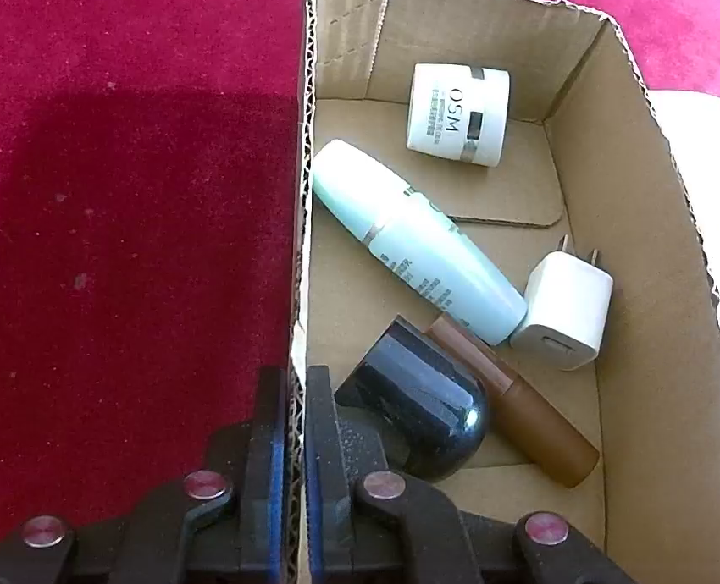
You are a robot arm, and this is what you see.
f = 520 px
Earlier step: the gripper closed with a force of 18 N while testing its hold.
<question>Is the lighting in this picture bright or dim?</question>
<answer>Bright</answer>
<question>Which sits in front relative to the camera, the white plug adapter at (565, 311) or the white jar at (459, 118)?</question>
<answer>The white plug adapter</answer>
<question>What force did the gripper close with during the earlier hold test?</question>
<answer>The gripper closed with a force of 18 N.</answer>
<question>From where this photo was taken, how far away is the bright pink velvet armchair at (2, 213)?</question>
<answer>Roughly 19.0 centimetres</answer>
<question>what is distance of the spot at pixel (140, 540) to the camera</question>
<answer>Roughly 6.3 centimetres</answer>
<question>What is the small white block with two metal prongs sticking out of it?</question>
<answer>A plug-in USB charger</answer>
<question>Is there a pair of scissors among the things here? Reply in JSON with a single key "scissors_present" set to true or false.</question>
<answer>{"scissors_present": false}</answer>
